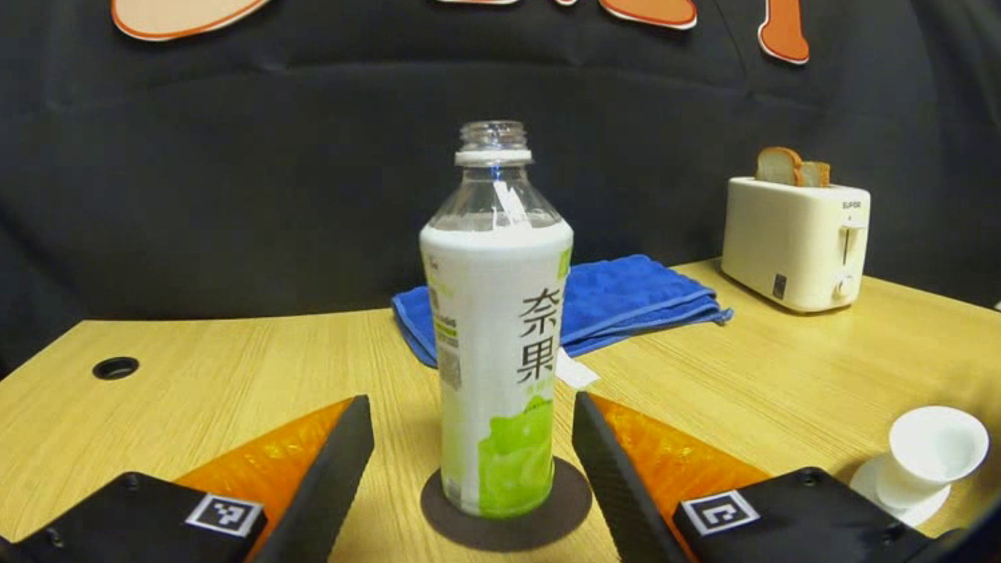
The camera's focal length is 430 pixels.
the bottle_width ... 0.05 m.
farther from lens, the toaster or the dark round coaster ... The toaster.
